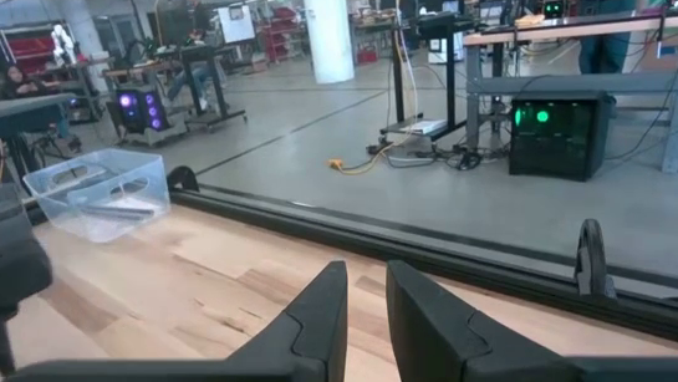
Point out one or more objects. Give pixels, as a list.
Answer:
- clear bin (96, 192)

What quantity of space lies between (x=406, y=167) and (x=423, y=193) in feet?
1.487

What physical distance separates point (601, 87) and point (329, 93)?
3193 millimetres

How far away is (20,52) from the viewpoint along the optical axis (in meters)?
3.929

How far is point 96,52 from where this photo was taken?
4239mm

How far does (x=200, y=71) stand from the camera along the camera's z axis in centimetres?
425.0

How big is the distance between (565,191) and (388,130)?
1.432 meters

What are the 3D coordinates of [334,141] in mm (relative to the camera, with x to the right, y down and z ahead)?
(-48, -448, 3671)

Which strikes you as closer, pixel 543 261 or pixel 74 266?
pixel 74 266

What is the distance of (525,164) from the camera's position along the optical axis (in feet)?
8.624

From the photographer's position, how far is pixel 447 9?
2798mm

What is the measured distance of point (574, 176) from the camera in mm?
2500

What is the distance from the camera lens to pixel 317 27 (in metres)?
4.776

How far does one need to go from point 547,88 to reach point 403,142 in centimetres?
111.3

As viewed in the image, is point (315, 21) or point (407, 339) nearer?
point (407, 339)

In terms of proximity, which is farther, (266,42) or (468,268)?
(266,42)

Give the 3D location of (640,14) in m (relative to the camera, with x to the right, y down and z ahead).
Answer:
(1.614, -0.947, 2.224)

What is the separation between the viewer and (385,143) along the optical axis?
3328 millimetres
